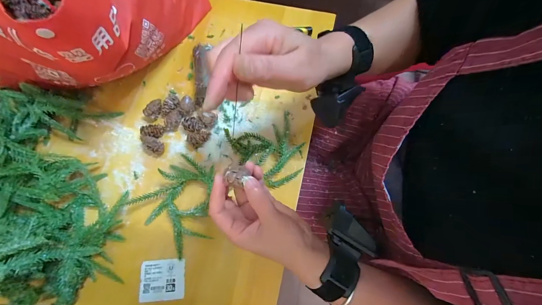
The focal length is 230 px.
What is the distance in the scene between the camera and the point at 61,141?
0.38 meters

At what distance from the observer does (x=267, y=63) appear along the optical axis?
6.65 inches

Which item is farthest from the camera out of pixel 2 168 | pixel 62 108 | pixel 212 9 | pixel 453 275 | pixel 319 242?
pixel 212 9

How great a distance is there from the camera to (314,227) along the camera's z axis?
0.38 m

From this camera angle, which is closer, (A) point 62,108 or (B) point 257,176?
(B) point 257,176

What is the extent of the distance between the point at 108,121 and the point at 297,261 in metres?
0.36

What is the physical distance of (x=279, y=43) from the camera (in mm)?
176

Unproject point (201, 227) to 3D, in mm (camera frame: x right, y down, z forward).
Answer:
(-100, 109, 339)

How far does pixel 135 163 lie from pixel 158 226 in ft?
0.35

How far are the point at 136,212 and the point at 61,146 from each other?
0.17 meters

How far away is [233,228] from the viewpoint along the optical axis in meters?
0.24

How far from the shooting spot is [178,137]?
0.37 m

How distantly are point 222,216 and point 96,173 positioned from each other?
24.9cm

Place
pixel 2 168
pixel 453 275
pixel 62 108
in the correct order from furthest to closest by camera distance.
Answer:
pixel 62 108 > pixel 2 168 > pixel 453 275

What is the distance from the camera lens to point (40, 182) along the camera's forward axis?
0.31m

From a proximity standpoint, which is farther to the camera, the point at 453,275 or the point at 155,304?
the point at 155,304

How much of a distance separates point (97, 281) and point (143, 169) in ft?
0.51

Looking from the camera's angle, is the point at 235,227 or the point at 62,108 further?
the point at 62,108

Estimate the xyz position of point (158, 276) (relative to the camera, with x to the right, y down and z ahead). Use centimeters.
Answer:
(-15.1, 16.6, 31.4)

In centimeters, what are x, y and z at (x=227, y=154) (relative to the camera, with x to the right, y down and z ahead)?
(-6.7, 0.3, 36.1)

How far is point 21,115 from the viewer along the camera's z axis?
34.9 centimetres

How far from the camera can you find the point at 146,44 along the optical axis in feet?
1.09

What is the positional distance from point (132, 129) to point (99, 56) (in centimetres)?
13.9
